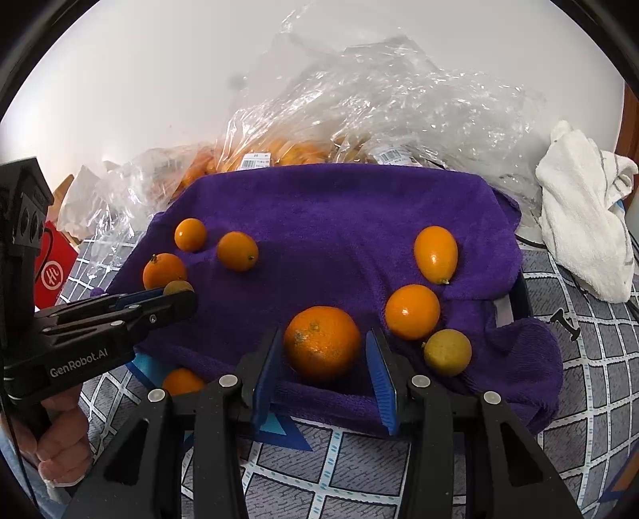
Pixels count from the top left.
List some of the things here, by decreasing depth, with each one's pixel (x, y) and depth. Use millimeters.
1. clear plastic bag: [322, 91], 260 mm
2. purple towel: [342, 236], 203 mm
3. yellow-green round fruit: [448, 352], 107 mm

